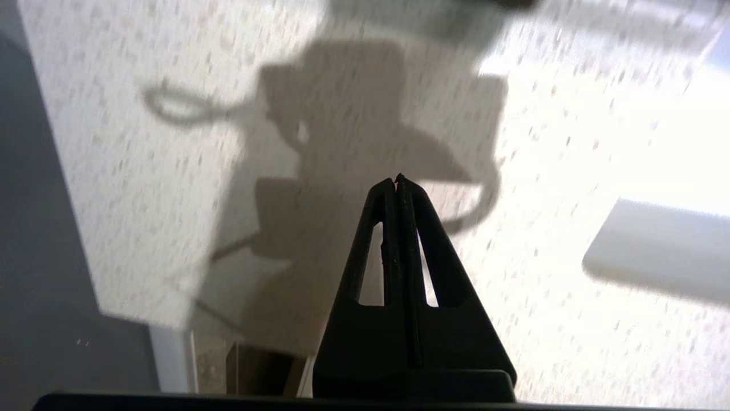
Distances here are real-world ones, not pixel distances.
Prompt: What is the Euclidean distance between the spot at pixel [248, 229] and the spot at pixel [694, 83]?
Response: 249 mm

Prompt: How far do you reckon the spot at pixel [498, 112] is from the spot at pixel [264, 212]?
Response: 146 mm

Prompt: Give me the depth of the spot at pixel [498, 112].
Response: 189 mm

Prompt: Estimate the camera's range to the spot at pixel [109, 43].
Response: 187 mm

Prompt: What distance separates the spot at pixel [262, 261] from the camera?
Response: 249 mm

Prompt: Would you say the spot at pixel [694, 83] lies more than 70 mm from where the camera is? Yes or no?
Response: yes

